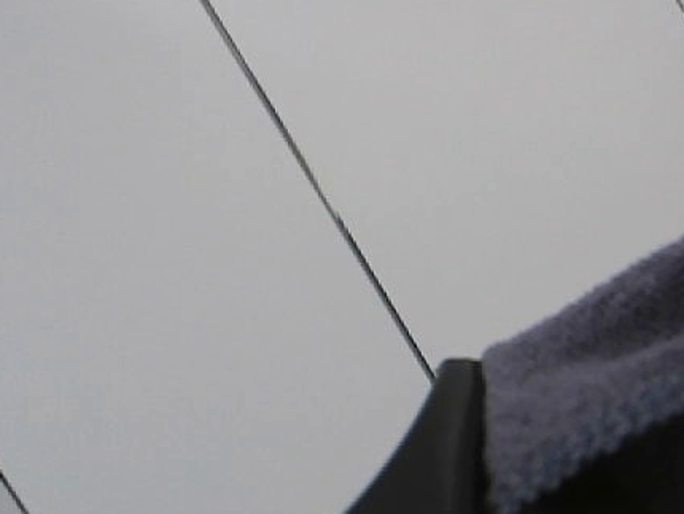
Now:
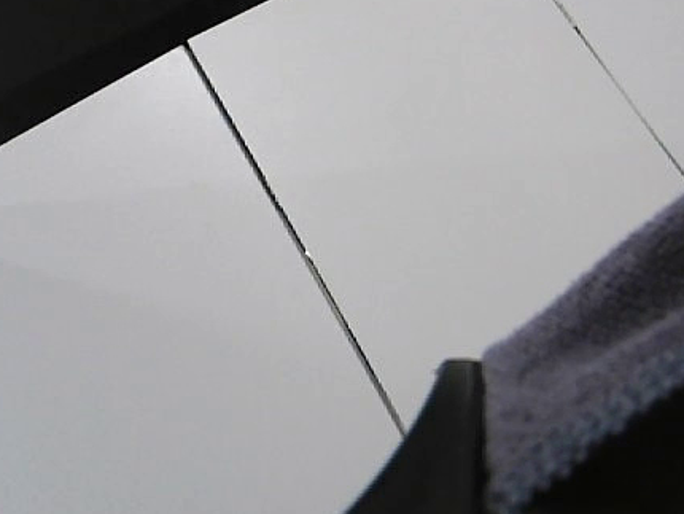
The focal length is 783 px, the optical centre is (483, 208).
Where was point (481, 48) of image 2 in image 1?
out of view
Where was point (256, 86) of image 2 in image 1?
out of view
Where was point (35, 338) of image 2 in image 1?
out of view
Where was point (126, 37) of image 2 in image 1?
out of view
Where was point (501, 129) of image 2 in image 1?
out of view
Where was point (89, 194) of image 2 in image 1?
out of view
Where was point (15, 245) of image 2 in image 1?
out of view
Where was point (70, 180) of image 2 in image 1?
out of view
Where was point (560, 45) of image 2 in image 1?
out of view
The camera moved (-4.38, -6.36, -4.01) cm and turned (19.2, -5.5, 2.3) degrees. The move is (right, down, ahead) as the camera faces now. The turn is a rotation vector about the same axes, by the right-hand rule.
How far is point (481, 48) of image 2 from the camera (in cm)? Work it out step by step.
In image 1: out of view, so can't triangulate
Depth by eye ≈ 89.7 cm
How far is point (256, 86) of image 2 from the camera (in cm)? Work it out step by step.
In image 1: out of view, so can't triangulate
Depth by eye ≈ 88.4 cm
